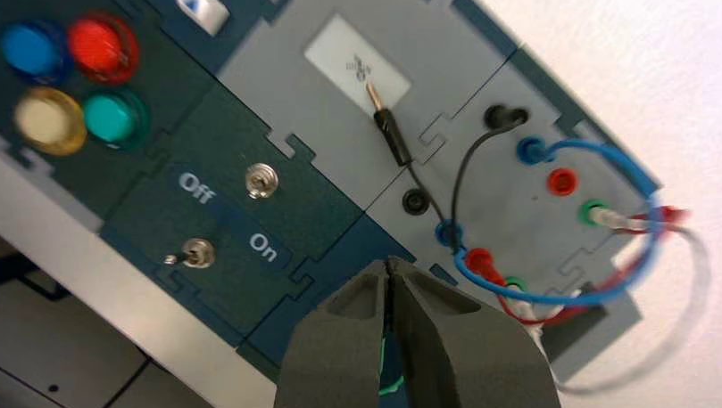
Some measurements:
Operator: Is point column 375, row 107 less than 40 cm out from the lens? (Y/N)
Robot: Y.
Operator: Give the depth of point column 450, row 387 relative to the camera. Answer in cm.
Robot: Estimated at 7.1 cm.
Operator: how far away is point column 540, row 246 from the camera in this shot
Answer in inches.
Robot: 7.6 in from the camera.
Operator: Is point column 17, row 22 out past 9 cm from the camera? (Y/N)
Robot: Y.
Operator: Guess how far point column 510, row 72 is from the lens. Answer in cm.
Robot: Point column 510, row 72 sits about 17.7 cm away.
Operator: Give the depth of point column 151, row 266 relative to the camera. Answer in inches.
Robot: It's 8.2 in away.
